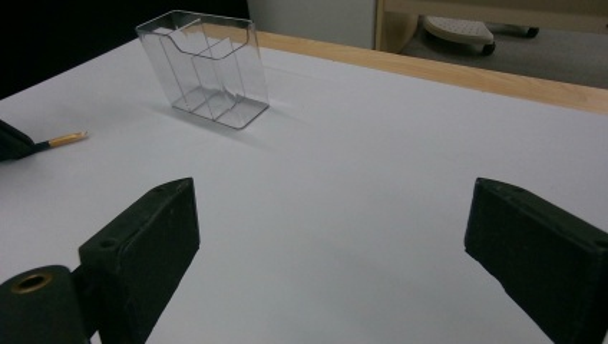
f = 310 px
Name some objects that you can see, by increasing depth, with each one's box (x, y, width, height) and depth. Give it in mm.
- clear plastic organizer: [136, 10, 132, 119]; 307 mm
- office chair: [423, 16, 116, 40]; 1591 mm

